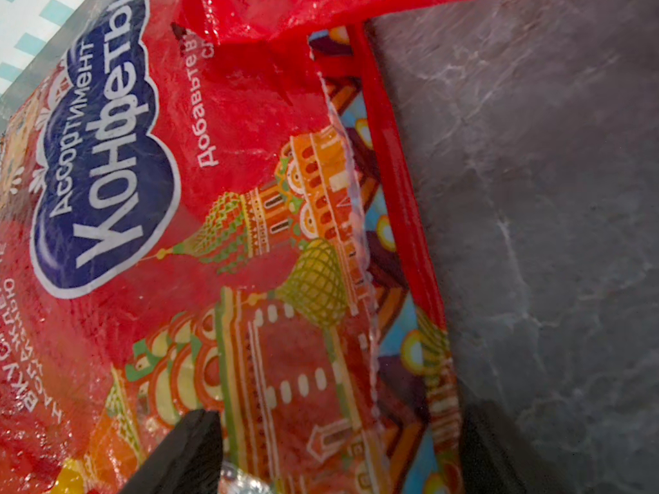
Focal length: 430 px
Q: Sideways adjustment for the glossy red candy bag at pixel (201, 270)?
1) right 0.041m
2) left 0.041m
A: 2)
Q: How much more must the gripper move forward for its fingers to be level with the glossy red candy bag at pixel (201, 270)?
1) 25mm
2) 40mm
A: 2)
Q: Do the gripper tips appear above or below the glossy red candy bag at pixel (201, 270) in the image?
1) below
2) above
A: 1)
